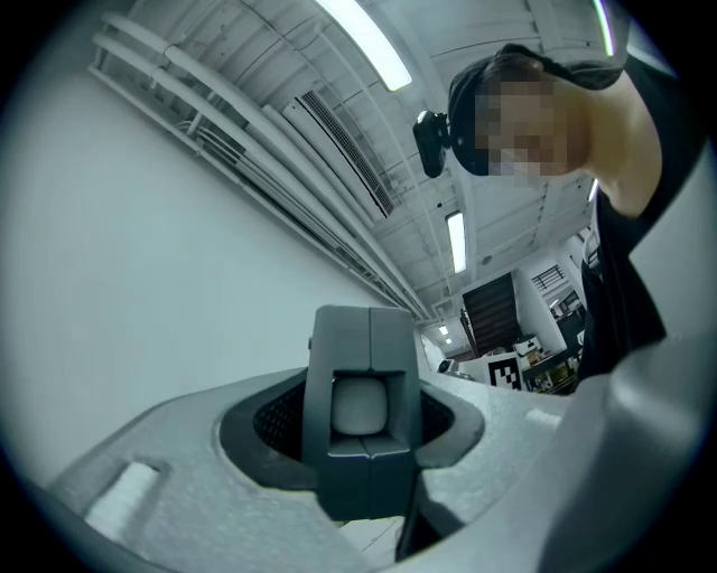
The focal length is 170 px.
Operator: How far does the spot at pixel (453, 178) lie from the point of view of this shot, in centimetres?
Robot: 150.6 cm
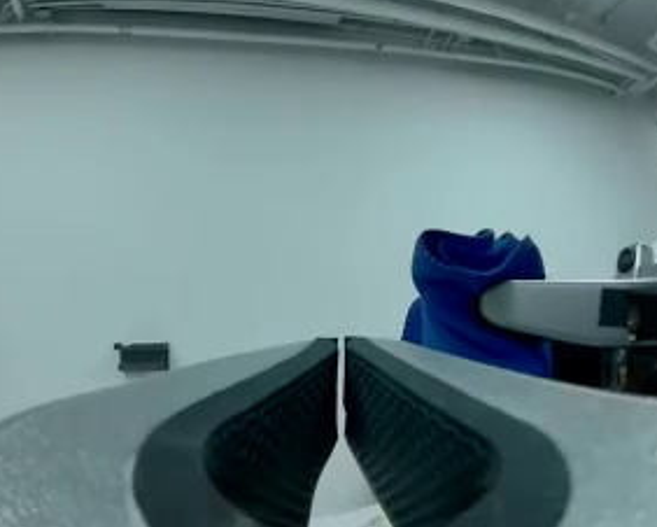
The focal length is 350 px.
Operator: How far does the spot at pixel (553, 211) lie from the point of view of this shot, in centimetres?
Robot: 190.9 cm
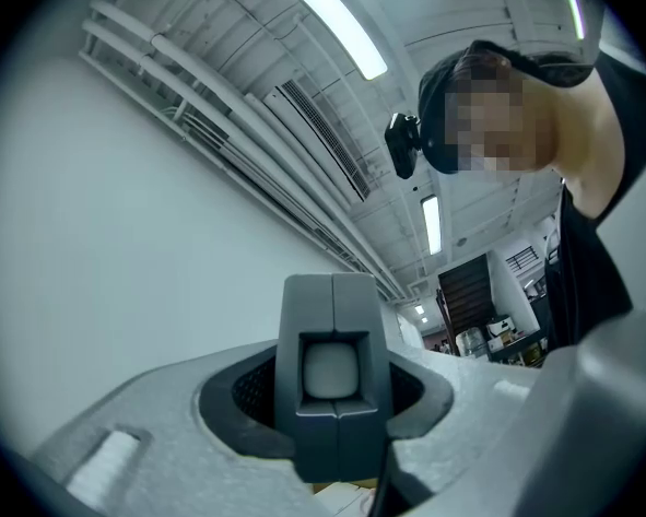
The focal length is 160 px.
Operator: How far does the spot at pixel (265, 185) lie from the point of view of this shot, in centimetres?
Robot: 140.3 cm
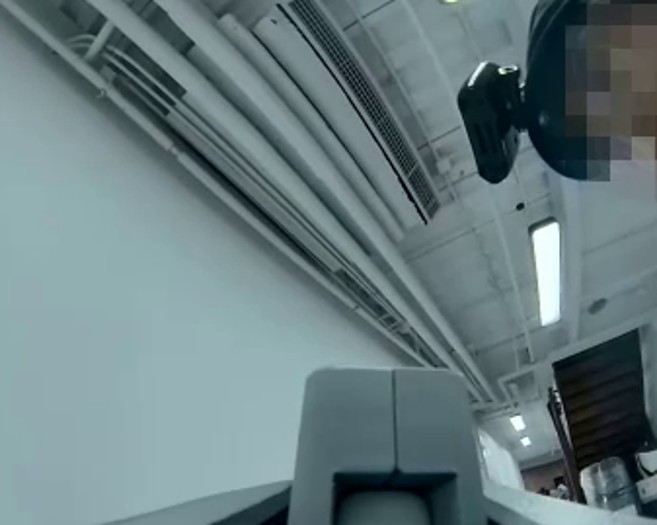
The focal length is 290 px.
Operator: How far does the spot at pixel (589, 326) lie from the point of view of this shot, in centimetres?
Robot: 247.5 cm
